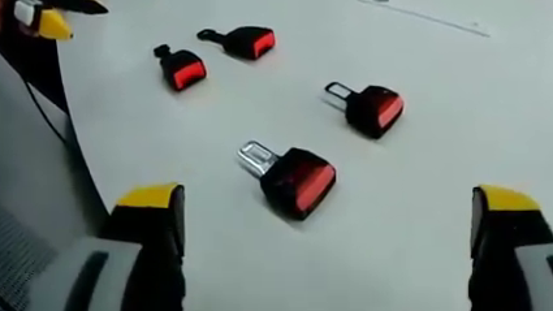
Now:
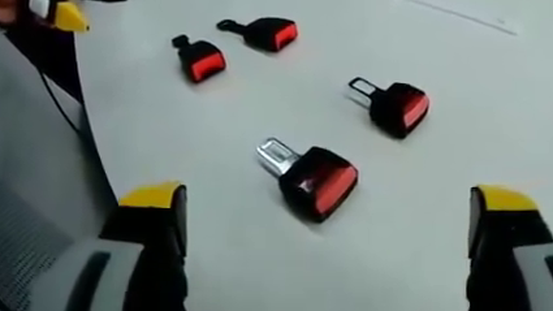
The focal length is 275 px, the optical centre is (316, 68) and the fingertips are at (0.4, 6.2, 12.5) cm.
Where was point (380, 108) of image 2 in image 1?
[355, 110]
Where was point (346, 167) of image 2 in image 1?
[325, 166]
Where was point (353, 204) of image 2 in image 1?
[332, 202]
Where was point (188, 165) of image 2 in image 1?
[173, 170]
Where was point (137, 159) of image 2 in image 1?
[123, 168]
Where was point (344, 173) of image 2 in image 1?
[322, 172]
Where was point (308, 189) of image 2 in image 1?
[288, 188]
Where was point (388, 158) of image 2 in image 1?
[364, 157]
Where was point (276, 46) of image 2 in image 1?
[255, 54]
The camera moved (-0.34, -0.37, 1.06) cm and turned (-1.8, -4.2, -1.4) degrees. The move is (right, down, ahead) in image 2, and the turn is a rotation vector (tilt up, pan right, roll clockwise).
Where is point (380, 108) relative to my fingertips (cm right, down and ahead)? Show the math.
Match in image 1: (355, 110)
Lens distortion: small
Without the rotation = (355, 110) rotated by (1.8, 4.2, 1.4) degrees = (375, 103)
Shift in x = 375 − 380 = -5 px, too small to triangulate
Depth by eye ≈ 25.6 cm
Right of the camera ≈ 6.1 cm
Down from the camera ≈ 3.8 cm
Offset = (right, down, depth) − fingertips = (6.1, 3.8, 25.6) − (0.4, 6.2, 12.5) = (5.7, -2.4, 13.1) cm
Between the fingers? no
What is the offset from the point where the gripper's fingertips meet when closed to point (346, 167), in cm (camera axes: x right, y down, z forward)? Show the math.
Match in image 1: (325, 166)
Lens distortion: small
Without the rotation = (325, 166) rotated by (1.8, 4.2, 1.4) degrees = (343, 157)
Shift in y = 157 − 167 = -10 px
Pixels from centre = 157 − 68 = 89 px
Depth = (focal length × move down − pixels from centre × move ahead) ÷ shift = (275 × (-0.37) − 89 × 1.06) ÷ (-10) = (-101.75 − 94.34) ÷ (-10) = -196.09 ÷ (-10) = 19.6 cm
Right of the camera ≈ 2.3 cm
Down from the camera ≈ 7.4 cm
Offset = (right, down, depth) − fingertips = (2.3, 7.4, 19.6) − (0.4, 6.2, 12.5) = (1.9, 1.2, 7.1) cm
Between the fingers? no
